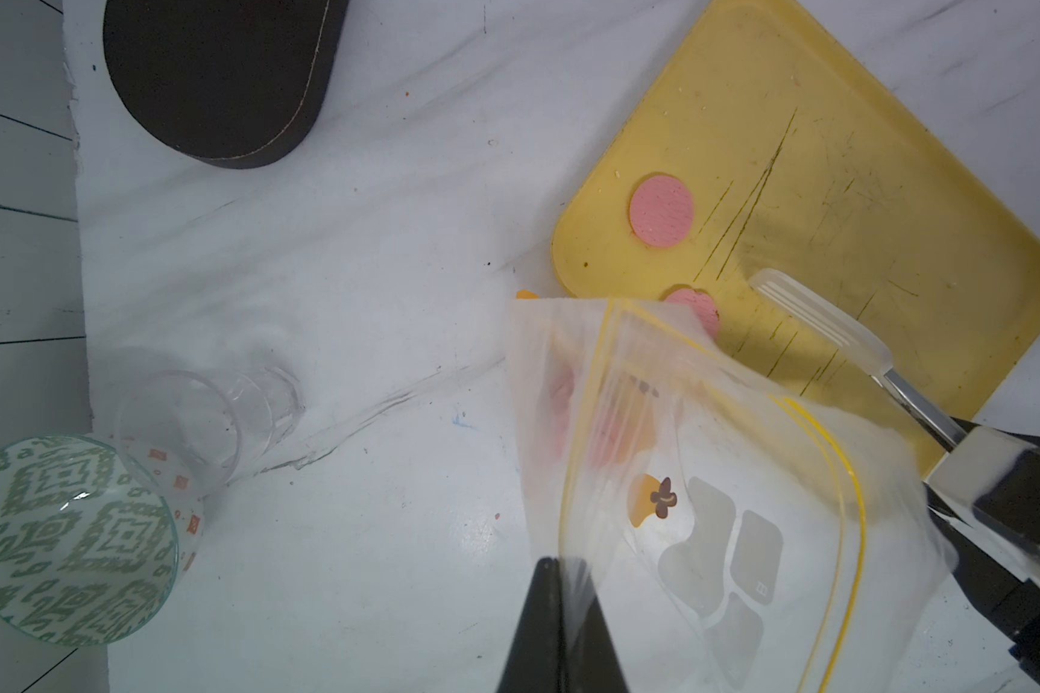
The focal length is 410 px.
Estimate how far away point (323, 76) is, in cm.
24.6
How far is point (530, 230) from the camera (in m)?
0.268
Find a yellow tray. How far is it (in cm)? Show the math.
Location: (864, 172)
Opposite edges: (633, 112), (1008, 374)
Span in pixels = √((1008 - 633)² + (374 - 112)²) = 457 px
True span ≈ 31.2 cm
Depth = focal length × true span / span in pixels = 410 × 31.2 / 457 = 28.0 cm
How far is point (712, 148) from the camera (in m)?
0.266
